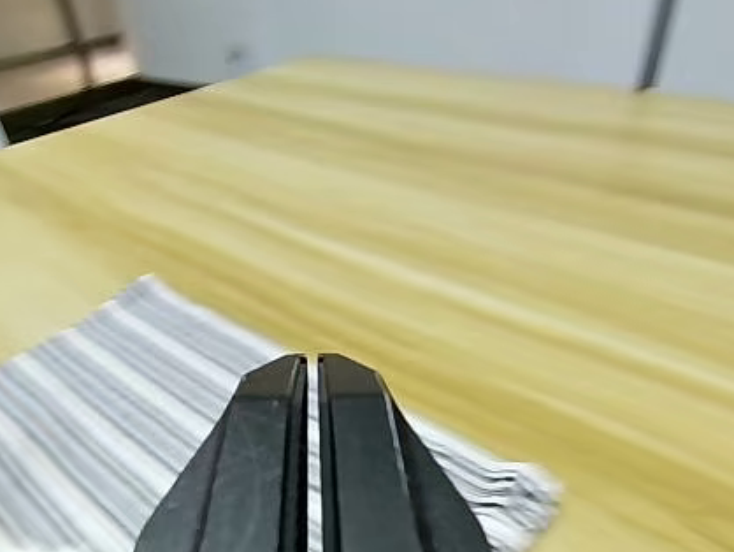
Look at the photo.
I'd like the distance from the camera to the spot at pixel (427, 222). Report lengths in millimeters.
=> 476
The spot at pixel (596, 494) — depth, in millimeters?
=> 242
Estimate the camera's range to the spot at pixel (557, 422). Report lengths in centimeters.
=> 28.0
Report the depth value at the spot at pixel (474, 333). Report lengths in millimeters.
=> 345
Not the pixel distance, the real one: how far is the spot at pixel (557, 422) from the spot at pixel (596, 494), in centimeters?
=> 4.4
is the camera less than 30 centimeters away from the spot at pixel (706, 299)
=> No.
